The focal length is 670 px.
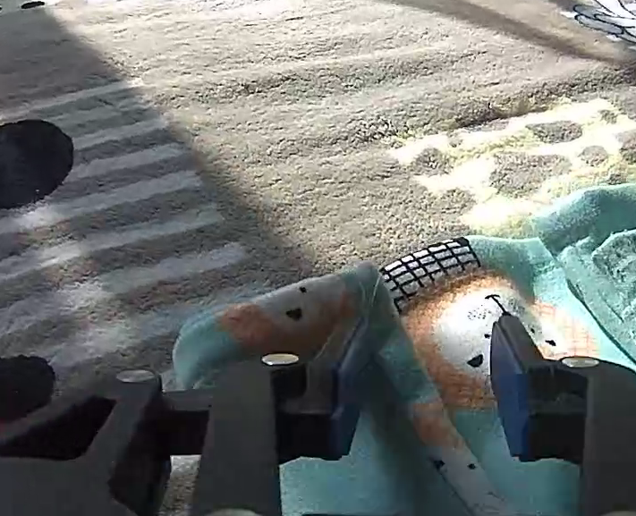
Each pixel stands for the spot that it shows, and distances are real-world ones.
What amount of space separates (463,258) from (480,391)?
0.175 feet

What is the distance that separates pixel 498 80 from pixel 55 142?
23.4 centimetres

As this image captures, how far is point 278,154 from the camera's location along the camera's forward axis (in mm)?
284

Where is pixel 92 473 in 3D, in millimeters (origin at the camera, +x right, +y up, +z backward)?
(-26, -25, -71)

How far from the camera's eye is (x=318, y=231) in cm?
24.8

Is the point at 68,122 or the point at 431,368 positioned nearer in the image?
the point at 431,368

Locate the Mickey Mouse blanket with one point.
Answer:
(267, 86)

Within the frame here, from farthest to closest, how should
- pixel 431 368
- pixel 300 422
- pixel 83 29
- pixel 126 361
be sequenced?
pixel 83 29 → pixel 126 361 → pixel 431 368 → pixel 300 422

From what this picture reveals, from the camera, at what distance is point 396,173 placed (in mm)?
278

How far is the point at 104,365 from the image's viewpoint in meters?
0.194

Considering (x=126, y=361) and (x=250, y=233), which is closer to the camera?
(x=126, y=361)

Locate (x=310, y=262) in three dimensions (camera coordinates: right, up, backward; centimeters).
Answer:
(-0.3, -0.2, -23.3)

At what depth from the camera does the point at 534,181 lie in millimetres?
279

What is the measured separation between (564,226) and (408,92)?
146 mm

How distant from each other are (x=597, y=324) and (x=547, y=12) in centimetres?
33.3

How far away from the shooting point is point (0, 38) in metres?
0.381

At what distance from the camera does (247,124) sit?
0.301 m

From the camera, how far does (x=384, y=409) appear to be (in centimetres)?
16.3
